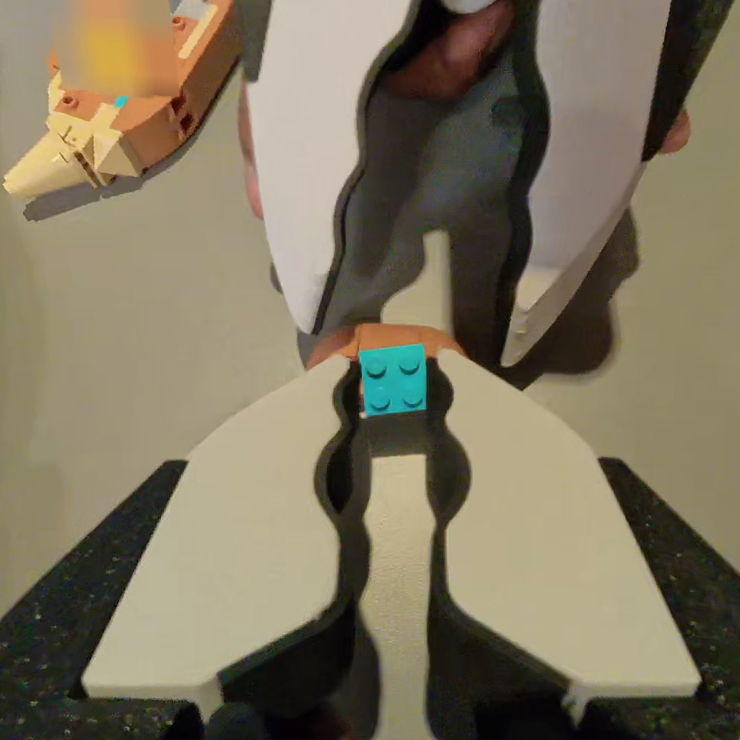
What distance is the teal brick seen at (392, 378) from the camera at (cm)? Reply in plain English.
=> In this image, the depth of the teal brick seen at (392, 378) is roughly 14.3 cm.
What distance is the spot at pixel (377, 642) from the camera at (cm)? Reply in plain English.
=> In this image, the depth of the spot at pixel (377, 642) is roughly 14.3 cm.
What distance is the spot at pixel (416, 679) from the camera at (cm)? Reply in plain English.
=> In this image, the depth of the spot at pixel (416, 679) is roughly 14.0 cm.
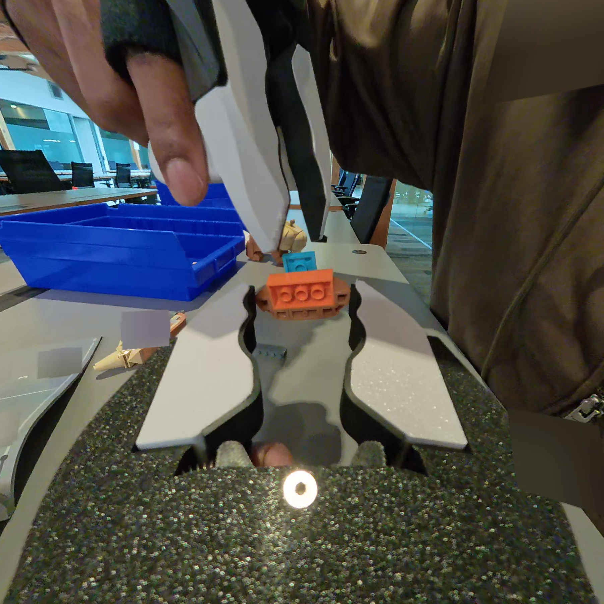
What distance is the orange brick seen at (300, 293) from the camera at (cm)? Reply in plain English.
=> In this image, the depth of the orange brick seen at (300, 293) is roughly 13.2 cm.
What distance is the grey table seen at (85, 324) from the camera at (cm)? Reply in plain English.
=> In this image, the depth of the grey table seen at (85, 324) is roughly 32.7 cm.
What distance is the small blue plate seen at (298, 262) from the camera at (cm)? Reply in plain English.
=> In this image, the depth of the small blue plate seen at (298, 262) is roughly 13.5 cm.
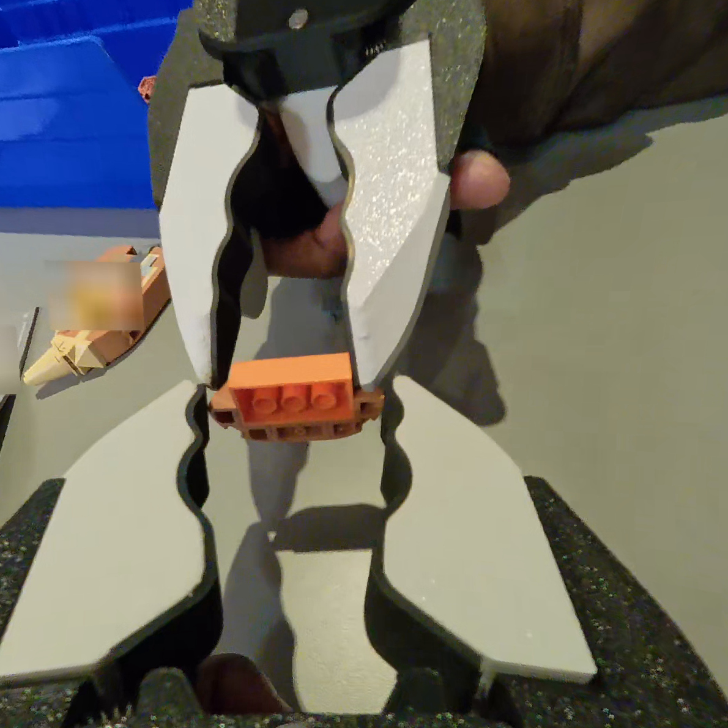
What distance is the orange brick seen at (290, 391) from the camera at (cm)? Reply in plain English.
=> In this image, the depth of the orange brick seen at (290, 391) is roughly 12.7 cm.
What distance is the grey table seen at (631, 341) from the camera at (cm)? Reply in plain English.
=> In this image, the depth of the grey table seen at (631, 341) is roughly 21.7 cm.
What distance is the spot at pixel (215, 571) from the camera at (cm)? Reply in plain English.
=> In this image, the depth of the spot at pixel (215, 571) is roughly 6.9 cm.
